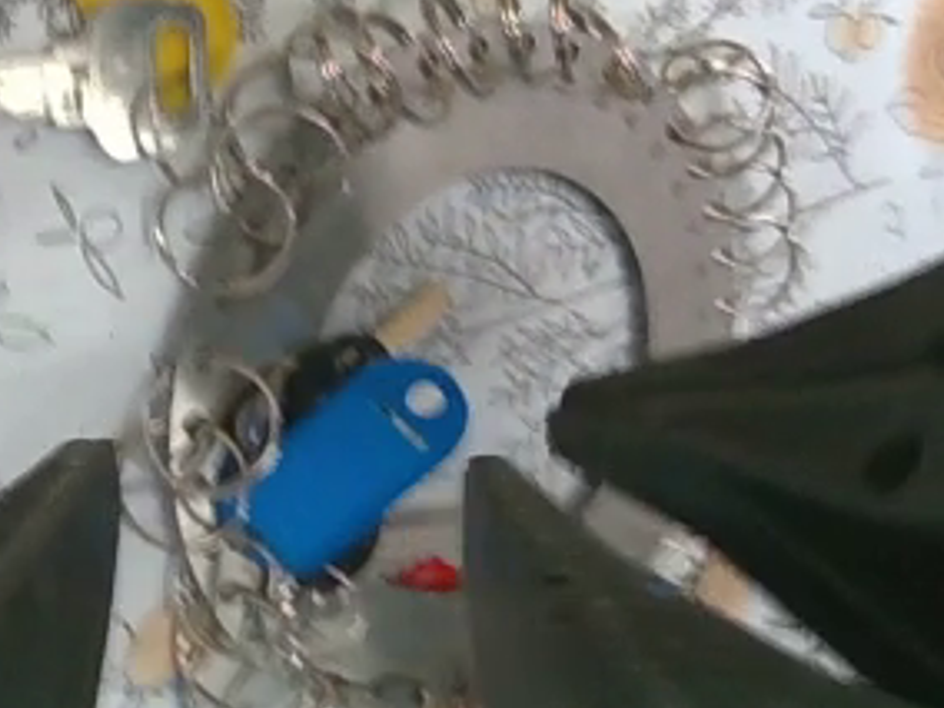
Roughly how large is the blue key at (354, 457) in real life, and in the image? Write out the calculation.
Physical span ~ 4.3 cm
Edge pixels: (263, 549), (442, 370)
Span in the image = sqrt((442 - 263)**2 + (549 - 370)**2) = 253 px
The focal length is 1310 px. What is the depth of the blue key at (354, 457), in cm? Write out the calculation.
Distance from the camera = focal length * physical span / span in the image = 1310 * 4.3 / 253 = 22.3 cm
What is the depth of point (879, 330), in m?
0.161
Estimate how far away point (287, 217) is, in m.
0.226
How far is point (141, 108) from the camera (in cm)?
20.7
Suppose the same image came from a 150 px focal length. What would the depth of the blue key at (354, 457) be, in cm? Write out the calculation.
Distance from the camera = focal length * physical span / span in the image = 150 * 4.3 / 253 = 2.5 cm
